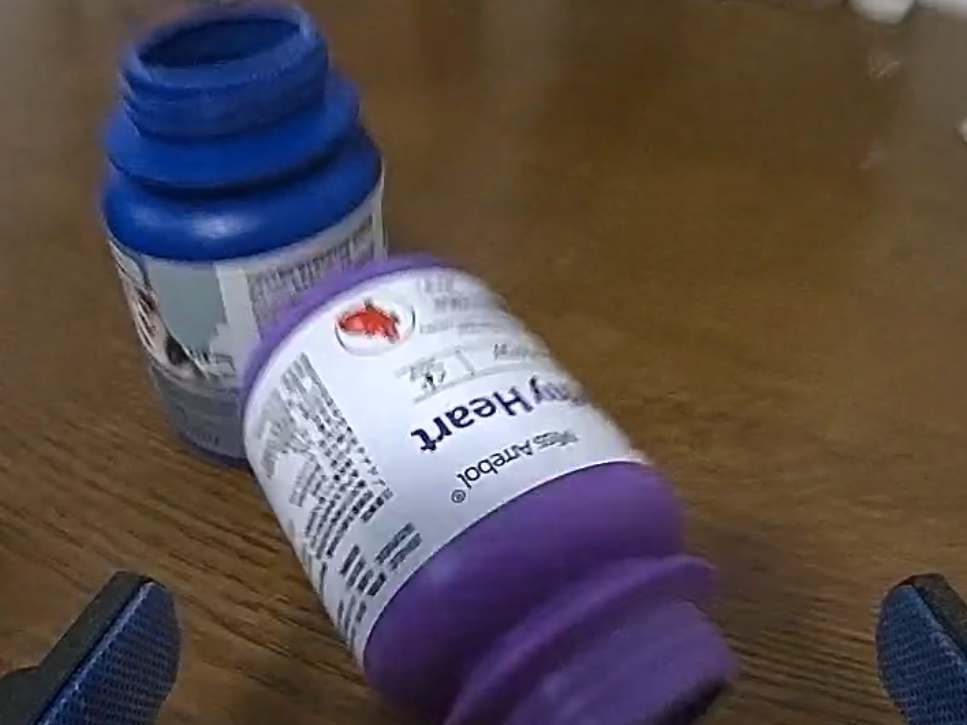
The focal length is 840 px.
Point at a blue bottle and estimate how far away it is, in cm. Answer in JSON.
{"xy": [242, 190], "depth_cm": 15.4}
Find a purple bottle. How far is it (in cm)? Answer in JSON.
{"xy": [492, 548], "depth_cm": 11.7}
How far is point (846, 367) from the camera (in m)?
0.233
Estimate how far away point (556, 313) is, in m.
0.245
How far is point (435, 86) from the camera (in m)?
0.352
